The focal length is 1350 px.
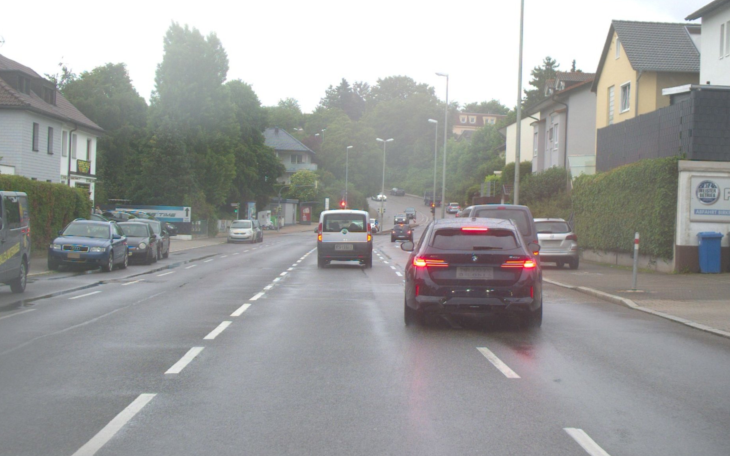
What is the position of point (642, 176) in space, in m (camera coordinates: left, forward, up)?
(-8.08, 39.44, 1.49)

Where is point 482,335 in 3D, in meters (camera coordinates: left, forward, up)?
(-1.53, 17.66, -1.40)

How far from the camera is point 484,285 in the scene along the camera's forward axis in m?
17.5

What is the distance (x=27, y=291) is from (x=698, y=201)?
17946 millimetres

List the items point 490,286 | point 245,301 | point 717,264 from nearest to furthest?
point 490,286 → point 245,301 → point 717,264

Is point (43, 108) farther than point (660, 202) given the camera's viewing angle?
Yes

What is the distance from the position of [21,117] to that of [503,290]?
53.3 meters

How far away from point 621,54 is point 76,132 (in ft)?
101

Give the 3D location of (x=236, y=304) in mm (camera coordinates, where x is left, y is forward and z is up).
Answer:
(2209, 23199, -1310)

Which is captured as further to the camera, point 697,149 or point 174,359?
point 697,149

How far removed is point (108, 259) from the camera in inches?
1493

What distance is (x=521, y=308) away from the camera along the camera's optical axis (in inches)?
687

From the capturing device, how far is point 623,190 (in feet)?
139

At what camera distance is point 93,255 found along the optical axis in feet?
124

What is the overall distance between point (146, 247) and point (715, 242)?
18598 mm

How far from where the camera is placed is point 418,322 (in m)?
17.6

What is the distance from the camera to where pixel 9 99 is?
2634 inches

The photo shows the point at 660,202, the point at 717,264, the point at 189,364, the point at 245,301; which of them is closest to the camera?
the point at 189,364

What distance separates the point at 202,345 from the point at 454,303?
3.51 meters

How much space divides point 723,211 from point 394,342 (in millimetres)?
19841

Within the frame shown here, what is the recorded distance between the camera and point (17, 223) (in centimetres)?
2445

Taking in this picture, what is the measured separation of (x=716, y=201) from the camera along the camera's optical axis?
3524 centimetres

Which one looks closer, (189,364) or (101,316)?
(189,364)
